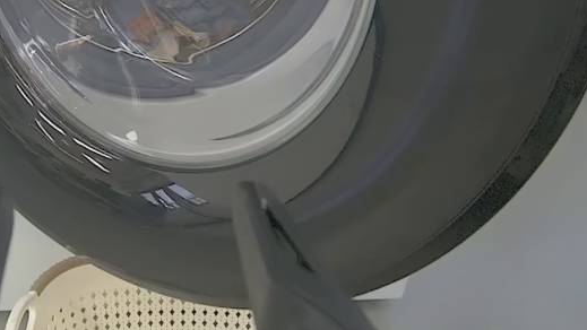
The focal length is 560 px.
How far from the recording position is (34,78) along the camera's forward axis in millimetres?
439

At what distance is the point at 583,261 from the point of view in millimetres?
864

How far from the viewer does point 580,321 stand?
0.766m

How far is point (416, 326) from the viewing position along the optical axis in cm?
72.0

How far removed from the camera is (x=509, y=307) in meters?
0.769

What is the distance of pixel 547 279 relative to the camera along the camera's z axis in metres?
0.824

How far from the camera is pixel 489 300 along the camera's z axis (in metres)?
0.773

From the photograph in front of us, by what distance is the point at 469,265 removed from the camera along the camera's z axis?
82.5 centimetres

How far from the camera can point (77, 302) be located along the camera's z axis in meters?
0.550
